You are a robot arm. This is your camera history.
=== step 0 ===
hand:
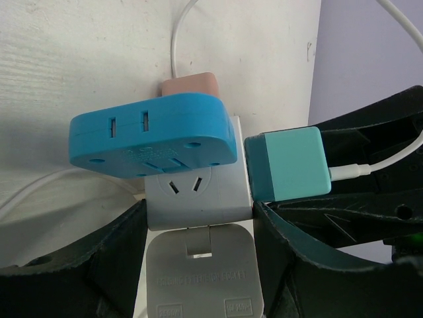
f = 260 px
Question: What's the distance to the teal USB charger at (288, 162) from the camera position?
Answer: 148 mm

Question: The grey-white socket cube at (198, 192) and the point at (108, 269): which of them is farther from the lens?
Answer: The grey-white socket cube at (198, 192)

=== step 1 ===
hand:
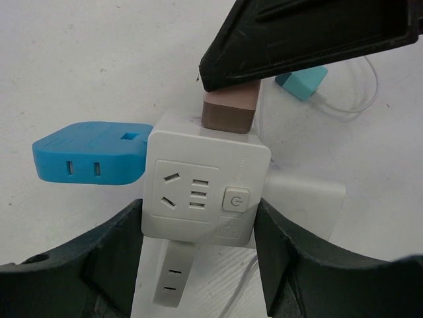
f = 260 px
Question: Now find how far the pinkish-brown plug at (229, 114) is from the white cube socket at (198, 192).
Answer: 42 mm

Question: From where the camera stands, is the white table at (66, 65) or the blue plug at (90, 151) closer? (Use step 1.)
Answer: The blue plug

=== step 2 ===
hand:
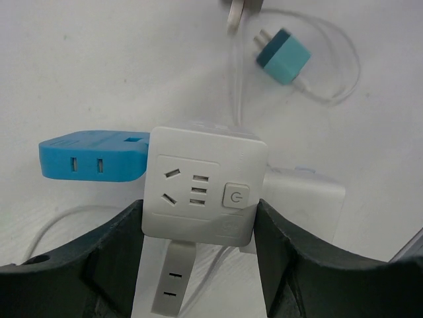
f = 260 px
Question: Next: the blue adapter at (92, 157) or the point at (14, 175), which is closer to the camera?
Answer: The blue adapter at (92, 157)

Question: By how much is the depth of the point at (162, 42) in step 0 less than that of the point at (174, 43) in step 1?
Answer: 113 mm

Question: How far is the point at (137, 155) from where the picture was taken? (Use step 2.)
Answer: 128 mm

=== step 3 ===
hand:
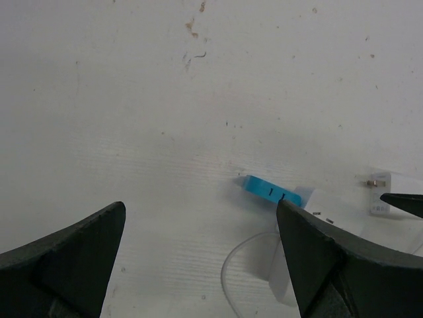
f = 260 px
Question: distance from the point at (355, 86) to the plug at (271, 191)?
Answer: 227 mm

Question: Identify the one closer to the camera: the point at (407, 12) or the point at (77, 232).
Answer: The point at (77, 232)

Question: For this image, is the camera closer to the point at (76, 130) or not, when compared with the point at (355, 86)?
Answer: Yes

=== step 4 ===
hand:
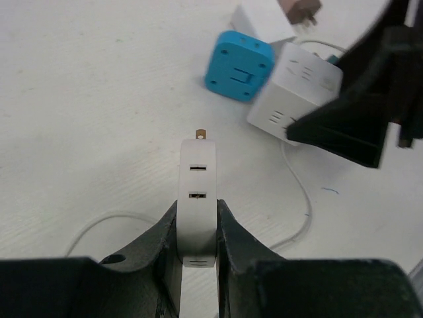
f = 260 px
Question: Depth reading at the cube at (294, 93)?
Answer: 206 mm

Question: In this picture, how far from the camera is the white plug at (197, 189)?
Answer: 108 mm

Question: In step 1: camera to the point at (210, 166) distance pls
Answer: 123 mm

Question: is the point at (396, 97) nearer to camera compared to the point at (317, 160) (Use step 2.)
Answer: No

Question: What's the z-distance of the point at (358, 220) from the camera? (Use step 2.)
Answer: 284 mm

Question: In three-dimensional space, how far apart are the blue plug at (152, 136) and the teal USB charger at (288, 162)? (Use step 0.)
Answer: 86 mm

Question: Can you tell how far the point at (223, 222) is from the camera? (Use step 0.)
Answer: 141 mm

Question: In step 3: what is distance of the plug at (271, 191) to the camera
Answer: 248 mm

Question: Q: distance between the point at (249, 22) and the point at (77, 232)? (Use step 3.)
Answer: 335 mm

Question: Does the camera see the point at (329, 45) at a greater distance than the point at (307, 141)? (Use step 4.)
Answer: Yes

